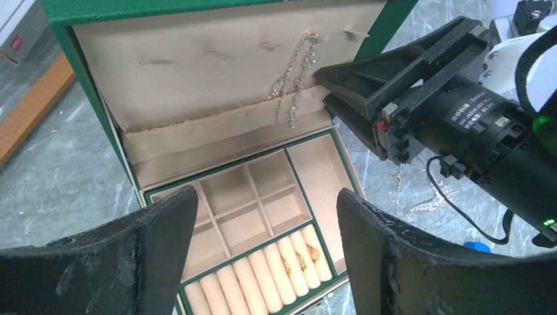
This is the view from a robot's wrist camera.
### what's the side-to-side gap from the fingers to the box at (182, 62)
Left 2.2 inches

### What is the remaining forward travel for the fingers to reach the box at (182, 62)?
3.2 inches

